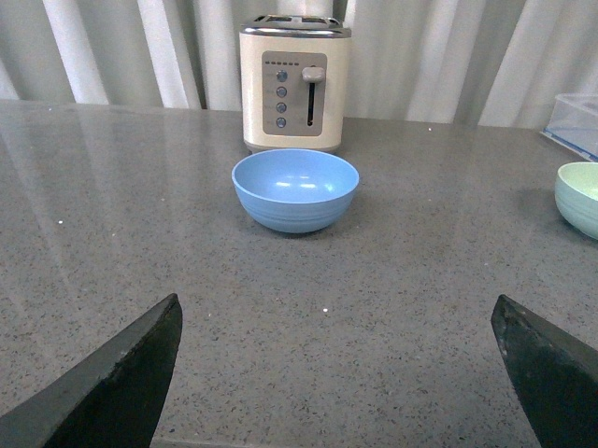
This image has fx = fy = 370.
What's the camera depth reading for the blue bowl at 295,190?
approximately 456 millimetres
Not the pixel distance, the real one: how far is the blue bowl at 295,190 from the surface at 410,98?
approximately 446 millimetres
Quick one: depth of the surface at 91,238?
approximately 379 millimetres
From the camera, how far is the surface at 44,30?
approximately 749 millimetres
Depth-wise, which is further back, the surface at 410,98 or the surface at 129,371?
the surface at 410,98
